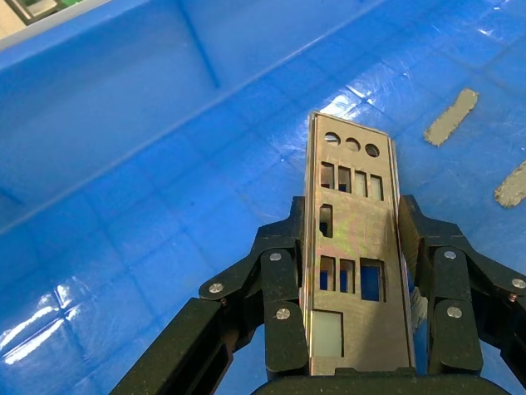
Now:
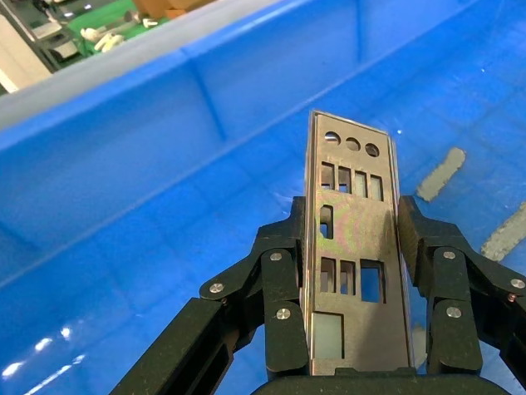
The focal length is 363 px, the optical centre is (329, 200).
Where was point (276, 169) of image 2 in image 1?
[273, 116]
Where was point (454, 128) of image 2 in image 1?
[466, 69]
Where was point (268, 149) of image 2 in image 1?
[265, 96]
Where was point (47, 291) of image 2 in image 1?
[35, 246]
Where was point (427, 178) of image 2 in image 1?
[436, 121]
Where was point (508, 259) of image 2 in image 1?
[525, 202]
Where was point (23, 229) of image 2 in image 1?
[3, 180]
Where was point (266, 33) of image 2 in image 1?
out of view
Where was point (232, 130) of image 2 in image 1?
[224, 76]
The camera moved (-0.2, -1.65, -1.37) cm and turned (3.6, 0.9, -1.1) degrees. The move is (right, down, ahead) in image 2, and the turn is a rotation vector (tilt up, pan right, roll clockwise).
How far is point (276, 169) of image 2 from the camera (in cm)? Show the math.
In image 1: (273, 116)
Lens distortion: small
Corrected for the turn = (273, 116) rotated by (-3.6, -0.9, 1.1) degrees = (269, 138)
Parallax in y = 138 - 169 = -31 px
Pixels from centre = 138 - 200 = -62 px
Depth = (focal length · move down - pixels from centre · move ahead) / parallax = (363 · (-1.65) - (-62) · (-1.37)) / (-31) = (-598.95 - 84.94) / (-31) = -683.89 / (-31) = 22.1 cm
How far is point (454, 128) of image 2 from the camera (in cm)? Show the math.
In image 1: (466, 69)
Lens distortion: small
Corrected for the turn = (466, 69) rotated by (-3.6, -0.9, 1.1) degrees = (459, 97)
Parallax in y = 97 - 128 = -31 px
Pixels from centre = 97 - 200 = -103 px
Depth = (focal length · move down - pixels from centre · move ahead) / parallax = (363 · (-1.65) - (-103) · (-1.37)) / (-31) = (-598.95 - 141.11) / (-31) = -740.06 / (-31) = 23.9 cm
